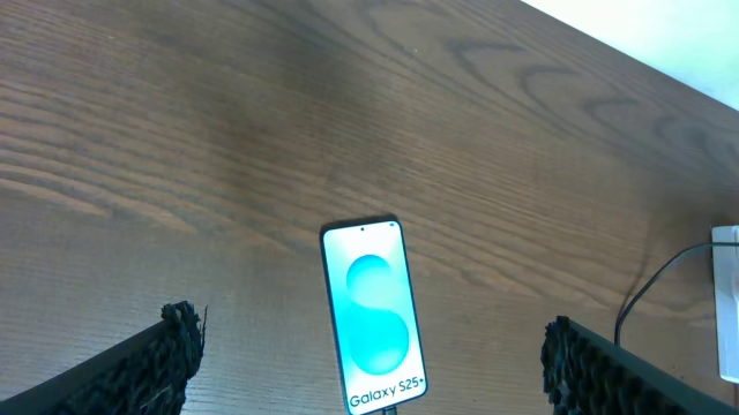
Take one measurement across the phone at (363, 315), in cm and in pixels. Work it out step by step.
True size ≈ 7.3 cm
Edge pixels: (333, 320), (414, 308)
Apparent size = √((414 − 333)² + (320 − 308)²) = 82 px
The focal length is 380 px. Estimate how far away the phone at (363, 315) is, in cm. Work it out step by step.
Distance = focal length × true size ÷ apparent size = 380 × 7.3 ÷ 82 = 33.8 cm
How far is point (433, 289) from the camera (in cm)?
35.4
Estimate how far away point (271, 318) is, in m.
0.299
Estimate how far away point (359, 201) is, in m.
0.341
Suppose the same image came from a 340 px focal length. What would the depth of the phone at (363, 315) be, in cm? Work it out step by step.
Distance = focal length × true size ÷ apparent size = 340 × 7.3 ÷ 82 = 30.3 cm
